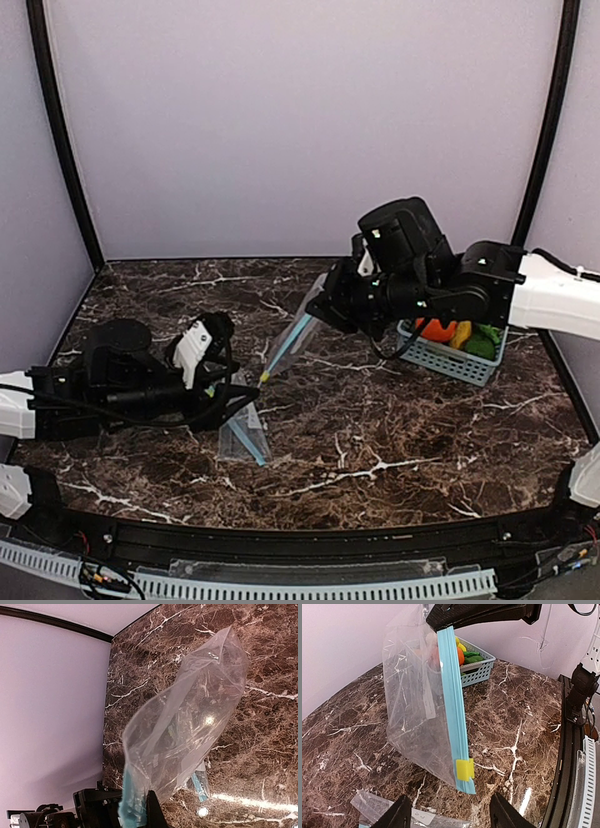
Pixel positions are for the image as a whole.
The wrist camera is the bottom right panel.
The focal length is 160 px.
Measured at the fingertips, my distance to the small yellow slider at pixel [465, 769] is 23mm.
